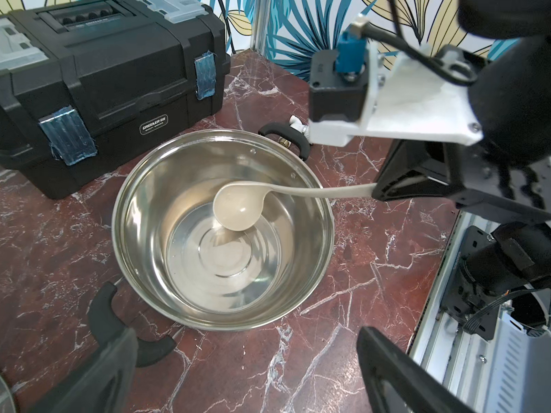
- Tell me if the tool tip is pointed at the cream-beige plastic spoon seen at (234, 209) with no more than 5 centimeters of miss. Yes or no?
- no
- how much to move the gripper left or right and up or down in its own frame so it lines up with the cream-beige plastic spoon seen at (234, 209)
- 1.9 centimeters to the left, 8.5 centimeters down
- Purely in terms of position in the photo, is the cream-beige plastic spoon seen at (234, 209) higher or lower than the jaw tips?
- higher
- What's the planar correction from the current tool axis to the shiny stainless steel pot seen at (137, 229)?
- 13.7 centimeters to the left, 6.9 centimeters down
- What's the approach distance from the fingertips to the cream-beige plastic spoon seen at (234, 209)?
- 26.5 centimeters
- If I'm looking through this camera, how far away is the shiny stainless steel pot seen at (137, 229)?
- 29.3 centimeters
